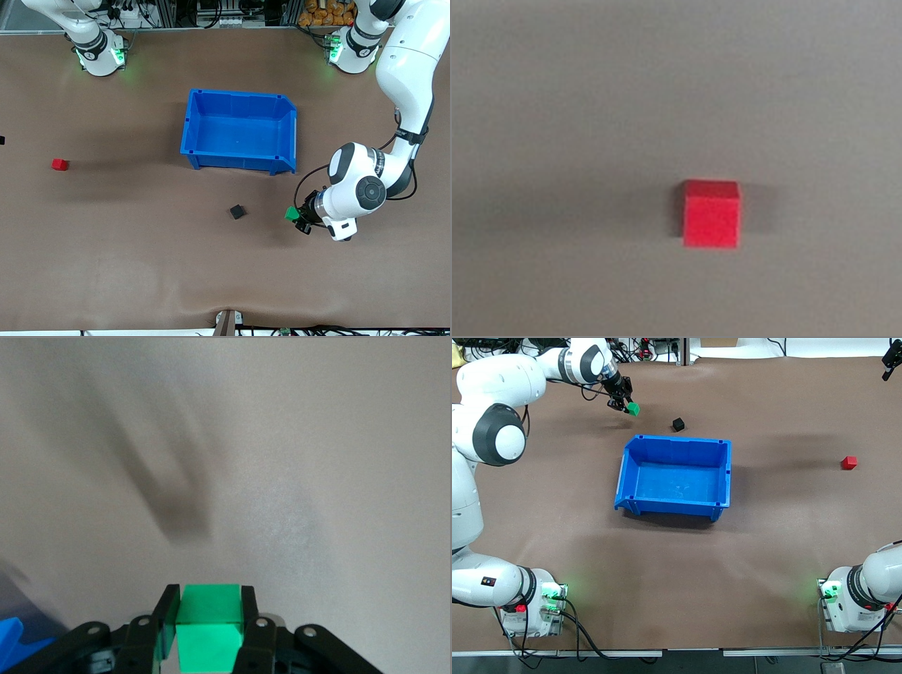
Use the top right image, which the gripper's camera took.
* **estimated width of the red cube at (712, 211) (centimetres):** 3.6
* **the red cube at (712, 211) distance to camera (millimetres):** 477
